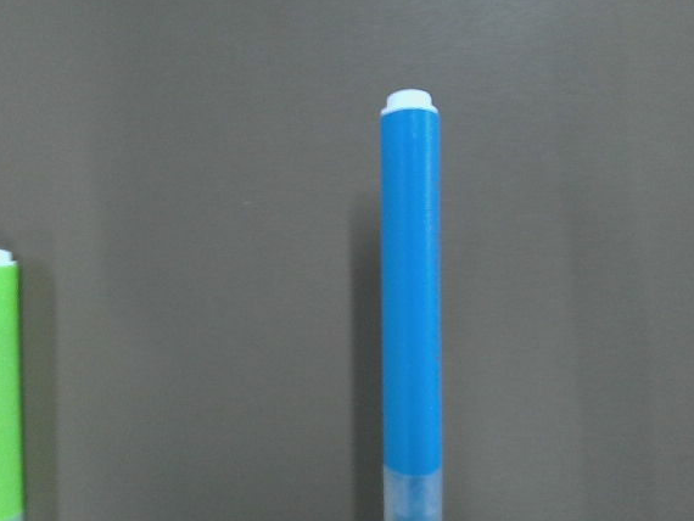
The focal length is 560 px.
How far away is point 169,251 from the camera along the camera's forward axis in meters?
0.208

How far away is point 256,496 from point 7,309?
0.112 metres

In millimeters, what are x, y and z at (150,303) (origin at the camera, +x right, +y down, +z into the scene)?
(-72, 16, 209)

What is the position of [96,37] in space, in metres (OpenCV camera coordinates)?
(-0.092, -0.082, 0.209)

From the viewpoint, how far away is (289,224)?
205mm

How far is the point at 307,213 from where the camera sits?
205 mm

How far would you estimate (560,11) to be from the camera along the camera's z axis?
0.198 meters

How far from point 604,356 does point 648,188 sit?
6.2cm

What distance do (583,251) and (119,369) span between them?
6.84 inches

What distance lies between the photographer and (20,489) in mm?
208

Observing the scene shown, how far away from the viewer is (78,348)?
21.1 cm

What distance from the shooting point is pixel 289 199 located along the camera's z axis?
205 mm

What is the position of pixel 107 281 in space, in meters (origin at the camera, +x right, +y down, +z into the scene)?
(-0.088, 0.008, 0.210)

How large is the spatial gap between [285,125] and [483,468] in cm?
14.3

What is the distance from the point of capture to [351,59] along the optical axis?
203 mm

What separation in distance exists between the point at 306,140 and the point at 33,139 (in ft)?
0.333

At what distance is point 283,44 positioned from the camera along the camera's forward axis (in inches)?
8.06

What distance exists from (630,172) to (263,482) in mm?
172
